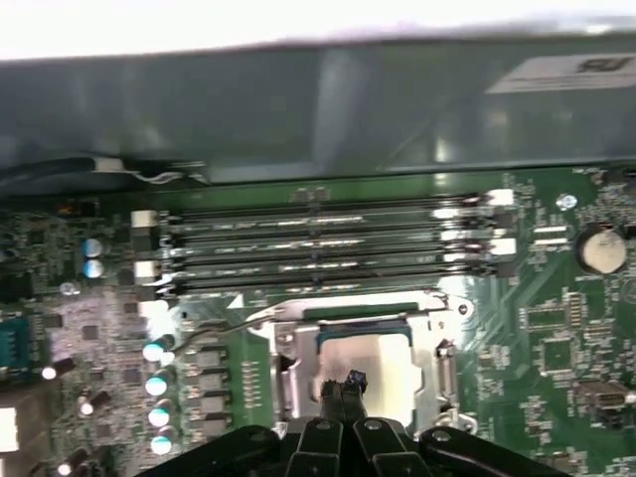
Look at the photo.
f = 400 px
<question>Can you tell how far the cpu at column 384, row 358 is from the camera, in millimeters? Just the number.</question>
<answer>175</answer>
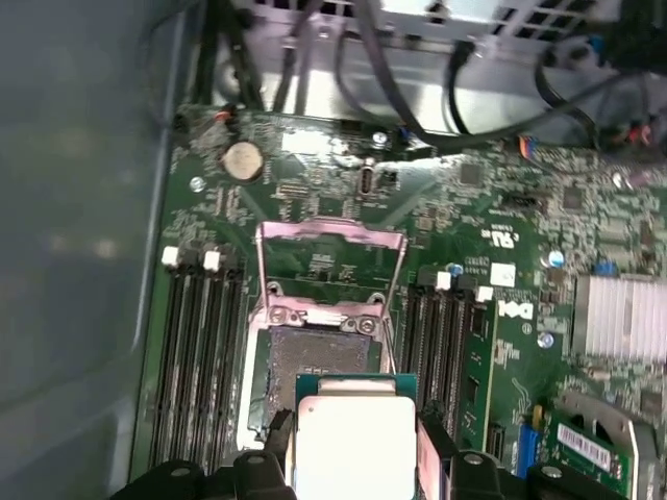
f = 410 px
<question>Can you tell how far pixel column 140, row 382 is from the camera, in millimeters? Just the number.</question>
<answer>215</answer>
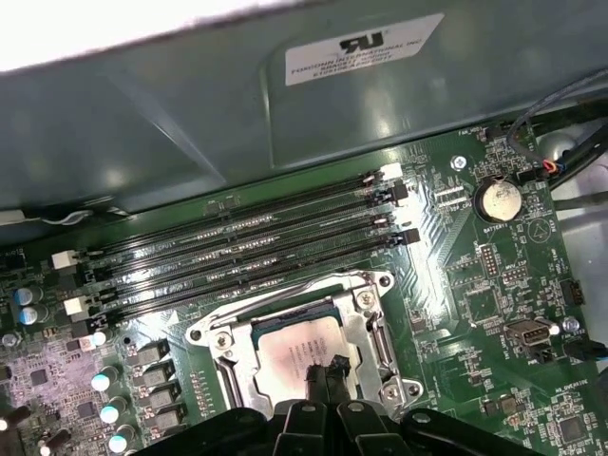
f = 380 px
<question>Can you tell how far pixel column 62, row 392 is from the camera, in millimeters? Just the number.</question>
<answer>176</answer>
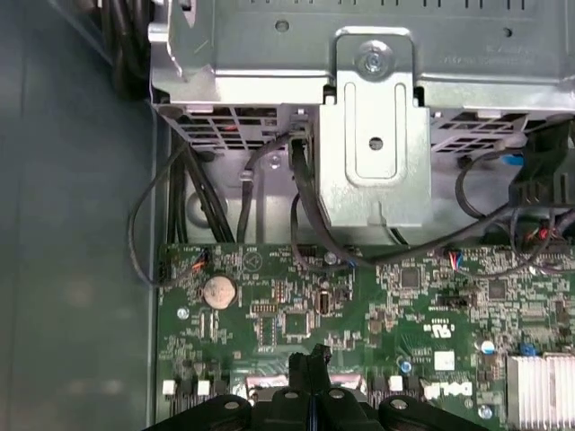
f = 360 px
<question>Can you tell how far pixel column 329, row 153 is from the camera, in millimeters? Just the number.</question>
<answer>154</answer>
